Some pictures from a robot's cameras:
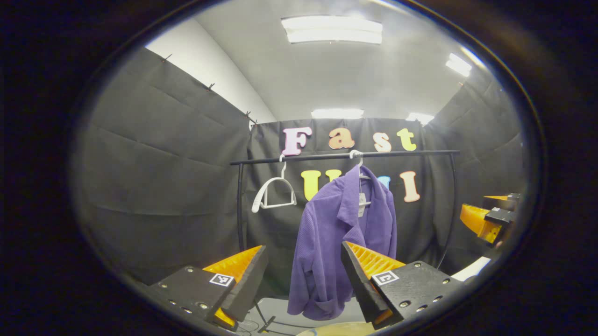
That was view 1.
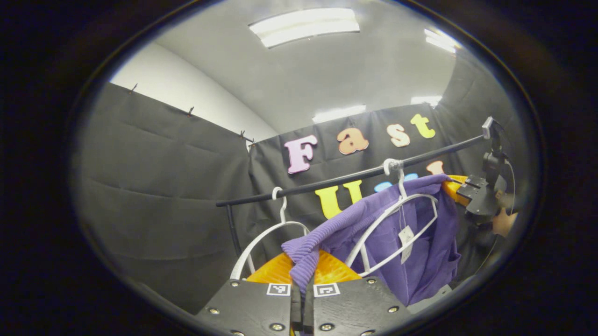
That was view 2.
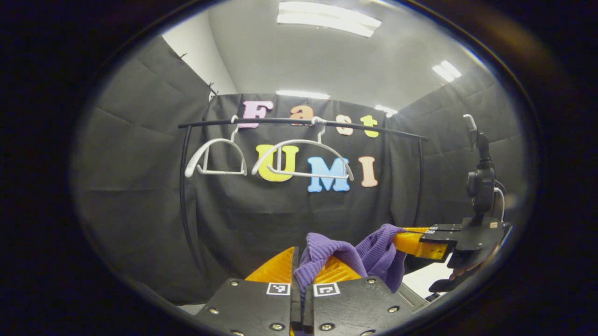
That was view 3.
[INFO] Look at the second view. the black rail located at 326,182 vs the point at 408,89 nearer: black rail located at 326,182
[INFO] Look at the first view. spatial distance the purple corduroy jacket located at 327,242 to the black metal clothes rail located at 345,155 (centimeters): 32
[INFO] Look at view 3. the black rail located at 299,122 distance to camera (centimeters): 42
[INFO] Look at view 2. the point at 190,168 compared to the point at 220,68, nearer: point at 190,168
